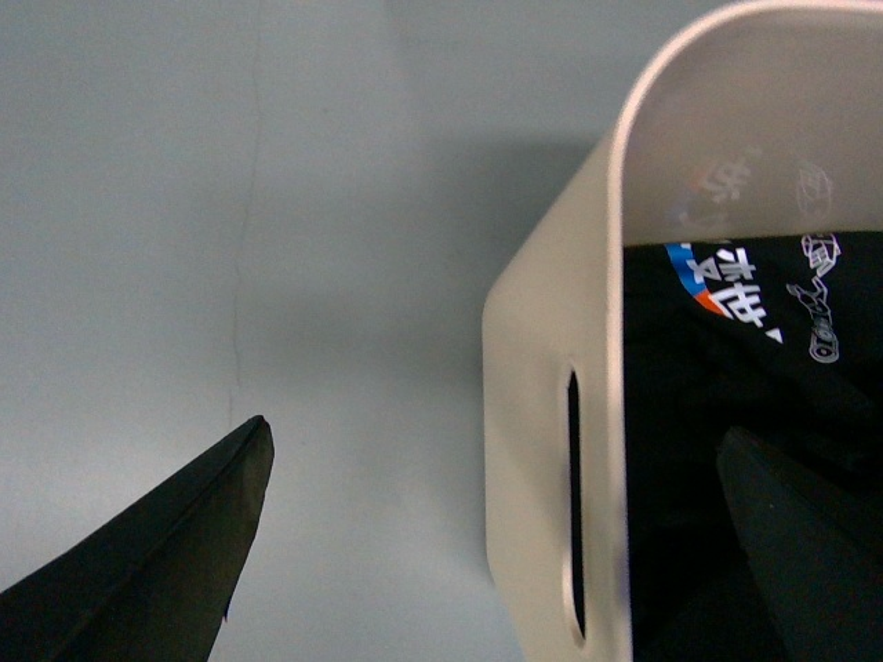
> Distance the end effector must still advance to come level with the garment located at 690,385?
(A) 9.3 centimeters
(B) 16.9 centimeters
(B) 16.9 centimeters
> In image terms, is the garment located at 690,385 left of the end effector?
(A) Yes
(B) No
(B) No
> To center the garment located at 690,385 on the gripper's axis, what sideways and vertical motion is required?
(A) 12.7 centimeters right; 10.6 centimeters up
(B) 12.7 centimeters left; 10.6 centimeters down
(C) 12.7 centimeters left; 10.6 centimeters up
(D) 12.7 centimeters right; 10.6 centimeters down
(D) 12.7 centimeters right; 10.6 centimeters down
